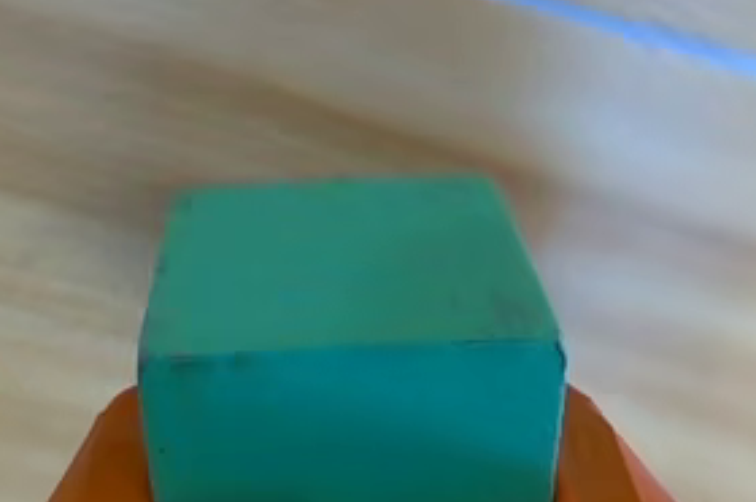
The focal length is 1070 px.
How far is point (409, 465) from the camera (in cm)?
10.9
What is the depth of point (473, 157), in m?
0.148
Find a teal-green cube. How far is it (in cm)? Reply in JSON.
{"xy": [352, 363], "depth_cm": 10.3}
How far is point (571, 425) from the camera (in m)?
0.124
